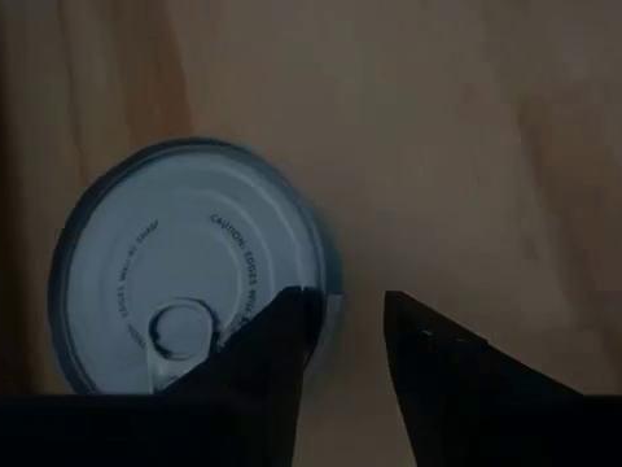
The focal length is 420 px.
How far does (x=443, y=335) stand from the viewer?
0.253 ft

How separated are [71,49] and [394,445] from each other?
19.7 cm

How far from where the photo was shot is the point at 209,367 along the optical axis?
0.212 feet

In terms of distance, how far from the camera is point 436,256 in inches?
5.07

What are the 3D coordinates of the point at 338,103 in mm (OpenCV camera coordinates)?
(10, -45, 144)

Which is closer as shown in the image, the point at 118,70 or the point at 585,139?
the point at 585,139

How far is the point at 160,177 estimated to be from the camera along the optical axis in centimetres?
11.9

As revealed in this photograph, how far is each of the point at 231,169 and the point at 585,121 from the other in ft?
0.345

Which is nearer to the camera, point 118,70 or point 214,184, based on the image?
point 214,184

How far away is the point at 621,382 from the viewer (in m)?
0.112

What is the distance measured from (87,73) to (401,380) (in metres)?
0.171

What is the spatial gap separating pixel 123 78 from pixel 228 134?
5.5 cm

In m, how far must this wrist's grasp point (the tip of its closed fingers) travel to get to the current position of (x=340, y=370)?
0.032

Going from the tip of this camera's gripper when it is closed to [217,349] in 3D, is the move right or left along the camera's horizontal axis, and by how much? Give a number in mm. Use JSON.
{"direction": "left", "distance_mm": 36}

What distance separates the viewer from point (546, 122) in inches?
4.97

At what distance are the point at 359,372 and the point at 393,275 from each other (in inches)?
1.26

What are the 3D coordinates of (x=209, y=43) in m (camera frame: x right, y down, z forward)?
(-0.039, -0.072, 0.161)

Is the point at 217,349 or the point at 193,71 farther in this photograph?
the point at 193,71

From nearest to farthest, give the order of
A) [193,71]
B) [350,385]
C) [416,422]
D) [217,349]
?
1. [416,422]
2. [217,349]
3. [350,385]
4. [193,71]

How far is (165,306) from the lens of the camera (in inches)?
4.39

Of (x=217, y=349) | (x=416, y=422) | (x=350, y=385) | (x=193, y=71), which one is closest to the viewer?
(x=416, y=422)

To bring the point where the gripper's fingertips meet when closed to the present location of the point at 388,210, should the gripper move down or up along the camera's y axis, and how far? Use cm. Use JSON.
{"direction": "up", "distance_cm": 2.7}

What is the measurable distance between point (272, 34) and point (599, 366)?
0.493 feet

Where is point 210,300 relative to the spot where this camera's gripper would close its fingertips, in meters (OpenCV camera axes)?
(-0.038, -0.002, 0.002)

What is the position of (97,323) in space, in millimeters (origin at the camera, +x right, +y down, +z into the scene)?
(-60, 25, 118)

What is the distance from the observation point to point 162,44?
0.166m

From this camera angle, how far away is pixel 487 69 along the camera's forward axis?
0.133m
